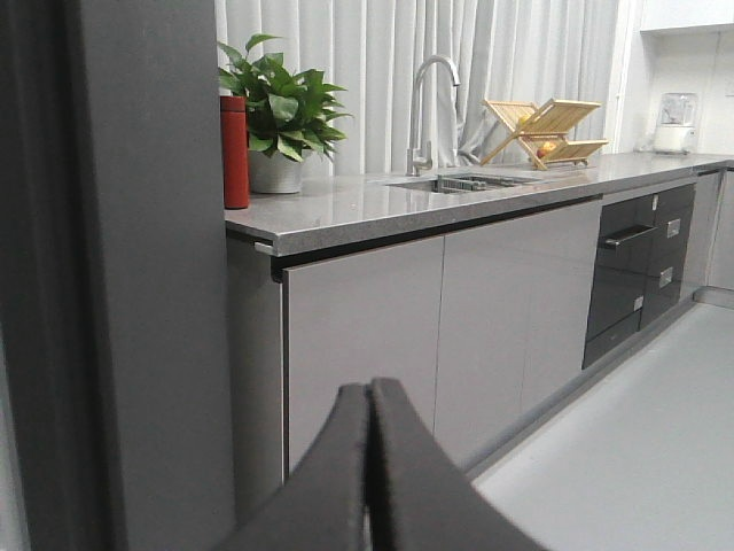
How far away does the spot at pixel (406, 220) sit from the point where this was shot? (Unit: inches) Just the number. 45.5
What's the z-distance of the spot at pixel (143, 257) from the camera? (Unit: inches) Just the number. 27.2
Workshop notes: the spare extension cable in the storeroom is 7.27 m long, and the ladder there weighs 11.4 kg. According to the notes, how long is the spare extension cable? The spare extension cable is 7.27 m long.
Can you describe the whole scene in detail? A long kitchen counter with a grey top and pale cabinet doors runs back along the room, with a dark built-in appliance panel near its far end. On the counter are a red cylindrical bottle, a leafy green plant in a pot, a sink with a metal tap, a wooden rack and a white appliance at the back. Light curtains hang behind the counter, and dark gripper fingers reach in from the bottom of the view.
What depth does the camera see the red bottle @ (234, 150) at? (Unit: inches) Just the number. 43.3
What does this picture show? It shows a modern kitchen counter with a sink, a plant and a wooden rack, seen from a low angle past a dark grey upright panel.
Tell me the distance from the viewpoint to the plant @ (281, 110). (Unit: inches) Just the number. 45.4
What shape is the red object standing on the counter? A tall, upright cylinder
